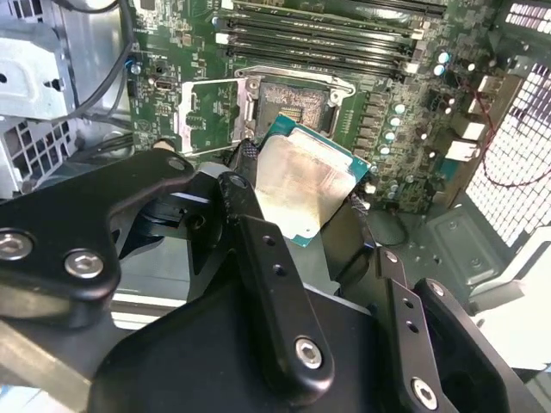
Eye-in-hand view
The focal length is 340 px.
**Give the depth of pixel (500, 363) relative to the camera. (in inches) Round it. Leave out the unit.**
3

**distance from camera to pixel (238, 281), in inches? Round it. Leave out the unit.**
3

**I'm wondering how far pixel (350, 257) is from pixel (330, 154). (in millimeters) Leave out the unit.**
41

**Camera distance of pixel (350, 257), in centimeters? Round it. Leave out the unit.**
13

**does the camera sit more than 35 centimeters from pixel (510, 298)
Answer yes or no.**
no

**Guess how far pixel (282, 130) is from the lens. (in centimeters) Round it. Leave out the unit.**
13

